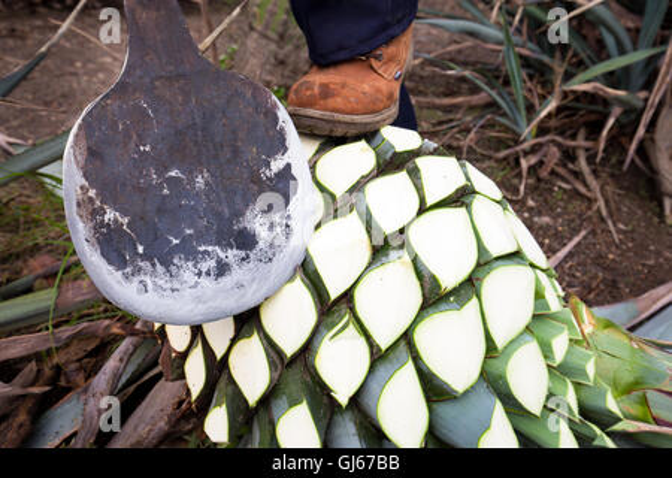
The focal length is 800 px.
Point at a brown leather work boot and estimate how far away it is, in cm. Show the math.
Position in the image: (353, 91)
Edge pixels: (294, 123), (411, 59)
Apparent size = √((411 − 294)² + (123 − 59)²) = 133 px
Actual size ≈ 19.5 cm
Distance = focal length × actual size ÷ apparent size = 800 × 19.5 ÷ 133 = 117.3 cm
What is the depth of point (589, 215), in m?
1.72
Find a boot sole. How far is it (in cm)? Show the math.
Position in the image: (345, 121)
Edge pixels: (299, 130), (397, 100)
Apparent size = √((397 − 299)² + (130 − 100)²) = 102 px
Actual size ≈ 13.6 cm
Distance = focal length × actual size ÷ apparent size = 800 × 13.6 ÷ 102 = 106.7 cm
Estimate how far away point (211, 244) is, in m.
0.80
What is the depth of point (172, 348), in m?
0.99
